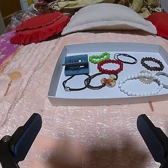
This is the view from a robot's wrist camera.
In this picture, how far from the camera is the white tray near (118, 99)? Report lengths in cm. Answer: 21 cm
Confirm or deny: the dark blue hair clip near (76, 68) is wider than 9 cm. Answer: no
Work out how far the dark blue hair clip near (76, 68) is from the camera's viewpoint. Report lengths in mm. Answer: 288 mm
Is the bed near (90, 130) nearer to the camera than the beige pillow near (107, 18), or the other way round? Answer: the bed
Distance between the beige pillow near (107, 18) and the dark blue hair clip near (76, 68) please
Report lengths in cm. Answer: 30 cm
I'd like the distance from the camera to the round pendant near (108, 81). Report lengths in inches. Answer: 10 in
